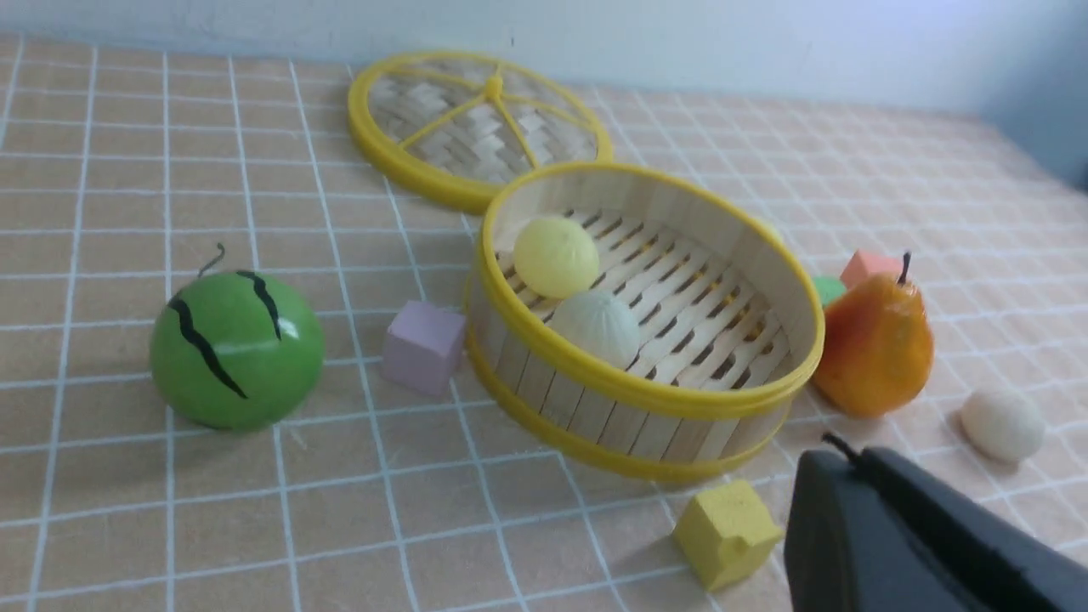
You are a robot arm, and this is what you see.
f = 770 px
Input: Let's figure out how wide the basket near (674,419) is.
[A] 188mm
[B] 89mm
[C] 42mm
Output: [A] 188mm
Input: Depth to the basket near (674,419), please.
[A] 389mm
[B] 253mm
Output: [A] 389mm
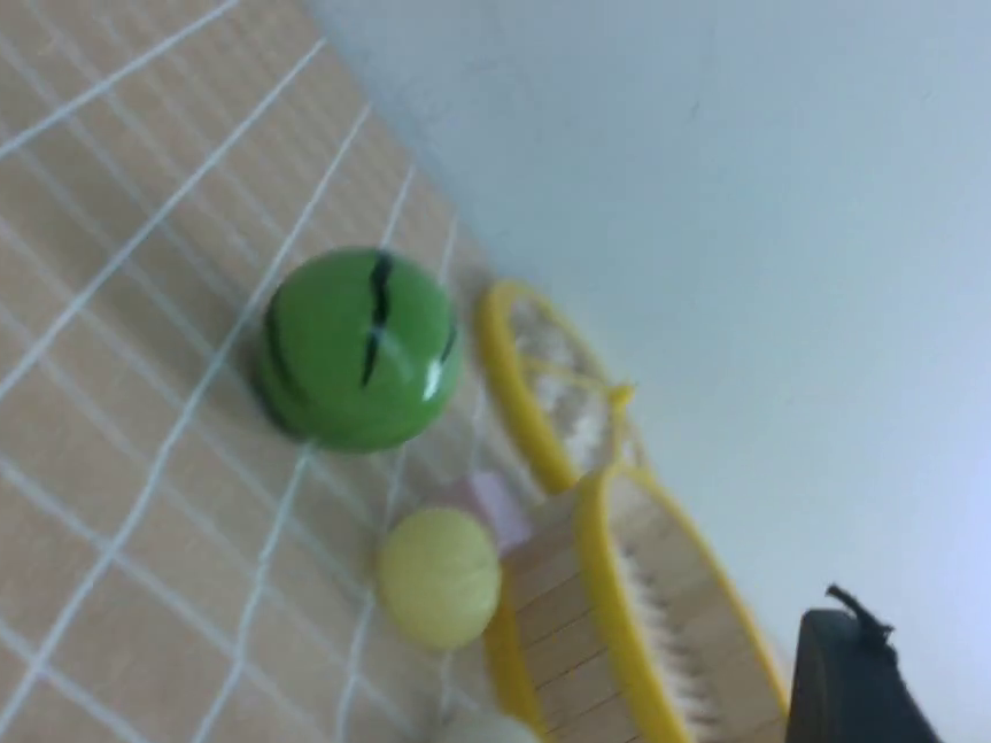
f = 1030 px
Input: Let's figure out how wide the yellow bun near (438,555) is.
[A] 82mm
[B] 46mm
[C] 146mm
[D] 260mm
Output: [B] 46mm
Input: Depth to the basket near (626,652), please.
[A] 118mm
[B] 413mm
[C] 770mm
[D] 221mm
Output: [B] 413mm
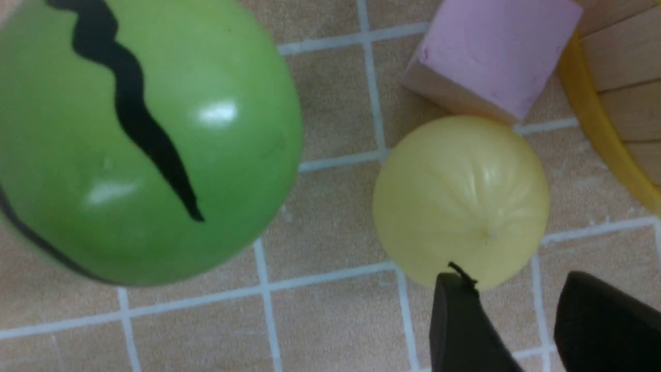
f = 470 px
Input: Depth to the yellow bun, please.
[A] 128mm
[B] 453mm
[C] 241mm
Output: [A] 128mm
